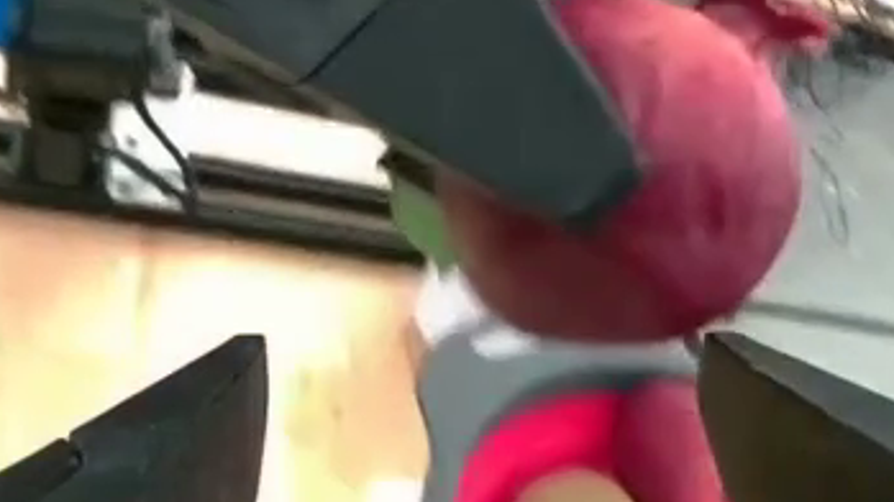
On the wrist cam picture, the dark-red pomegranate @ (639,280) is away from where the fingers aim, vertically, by 1.5 cm up.
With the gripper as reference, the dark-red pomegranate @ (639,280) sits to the right.
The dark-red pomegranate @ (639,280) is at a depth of 9.9 cm.
